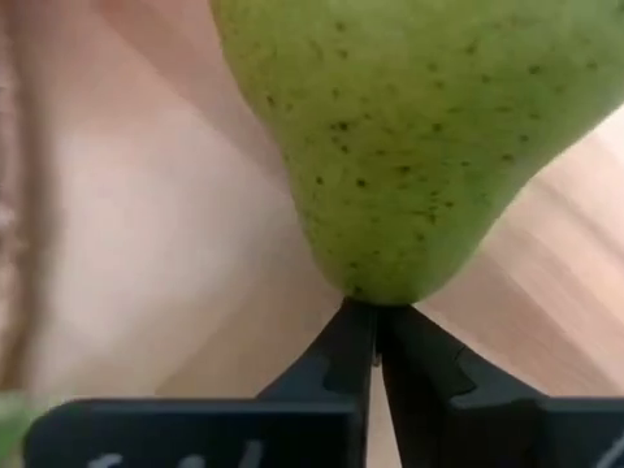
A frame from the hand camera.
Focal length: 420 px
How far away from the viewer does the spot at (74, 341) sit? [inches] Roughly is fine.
Roughly 5 in from the viewpoint.
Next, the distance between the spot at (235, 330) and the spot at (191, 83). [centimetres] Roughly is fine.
About 7 cm.
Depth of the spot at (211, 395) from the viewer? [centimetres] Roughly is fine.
Roughly 12 cm.
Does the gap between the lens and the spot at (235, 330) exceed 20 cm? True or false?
false
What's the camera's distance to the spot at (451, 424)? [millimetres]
I'd estimate 60 mm.
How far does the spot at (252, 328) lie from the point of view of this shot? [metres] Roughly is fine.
I'd say 0.12 m.
